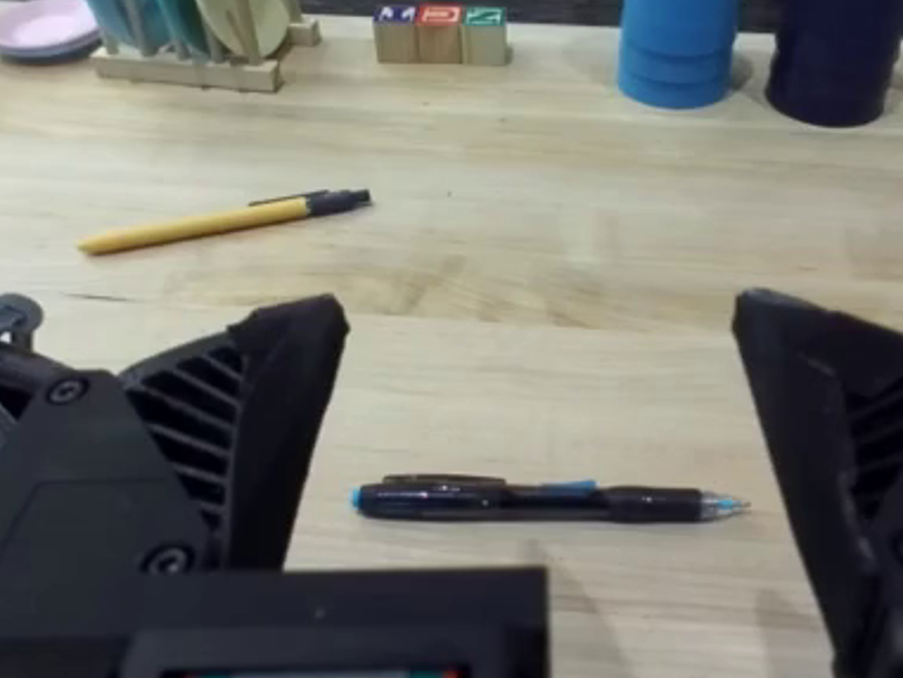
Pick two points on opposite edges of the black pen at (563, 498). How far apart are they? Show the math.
True size ≈ 14.4 cm
Edges: (354, 496), (742, 501)
Apparent size = √((742 − 354)² + (501 − 496)²) = 388 px
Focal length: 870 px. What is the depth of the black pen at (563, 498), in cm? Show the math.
Depth = focal length × true size / apparent size = 870 × 14.4 / 388 = 32.3 cm
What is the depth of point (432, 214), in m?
0.463
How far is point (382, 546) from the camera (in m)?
0.313
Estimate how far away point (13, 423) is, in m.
0.278
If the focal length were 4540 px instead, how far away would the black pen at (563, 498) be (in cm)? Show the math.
Depth = focal length × true size / apparent size = 4540 × 14.4 / 388 = 168.5 cm
